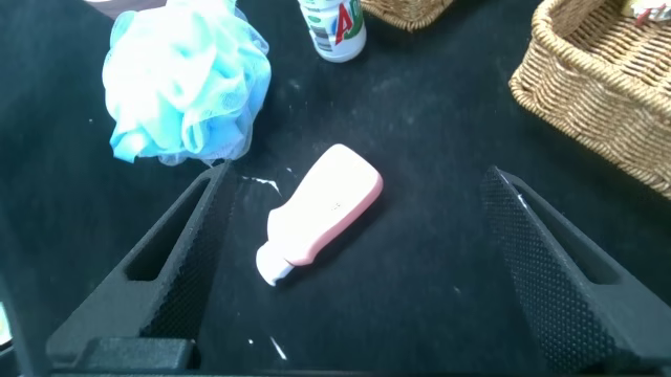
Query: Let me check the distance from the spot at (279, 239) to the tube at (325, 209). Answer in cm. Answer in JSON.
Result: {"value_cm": 4.1}
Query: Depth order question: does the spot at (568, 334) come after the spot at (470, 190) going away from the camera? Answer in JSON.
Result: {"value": false}
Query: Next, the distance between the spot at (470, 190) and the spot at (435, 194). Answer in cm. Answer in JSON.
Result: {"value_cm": 2.6}
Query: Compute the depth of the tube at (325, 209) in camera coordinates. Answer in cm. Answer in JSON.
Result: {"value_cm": 25.4}
